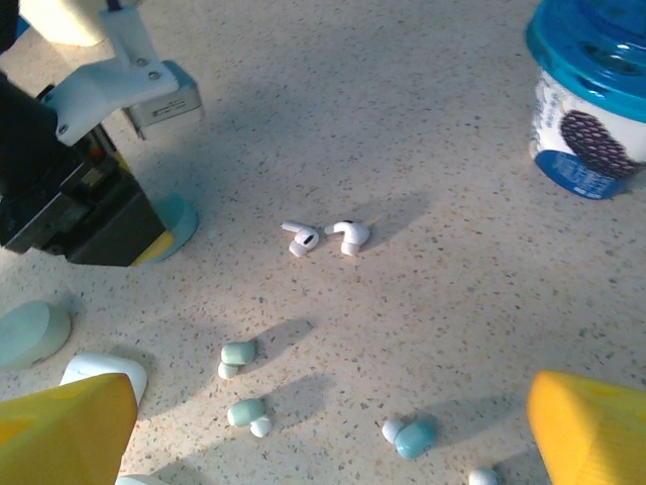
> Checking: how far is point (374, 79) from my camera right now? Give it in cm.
~33.6cm
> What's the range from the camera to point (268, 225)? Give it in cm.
~29.8cm
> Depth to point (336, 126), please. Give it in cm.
~32.4cm
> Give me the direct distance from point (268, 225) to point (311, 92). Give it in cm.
~13.3cm
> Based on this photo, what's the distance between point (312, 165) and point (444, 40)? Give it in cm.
~16.0cm
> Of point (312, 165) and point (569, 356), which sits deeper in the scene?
point (312, 165)
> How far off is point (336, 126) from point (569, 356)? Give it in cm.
~22.9cm
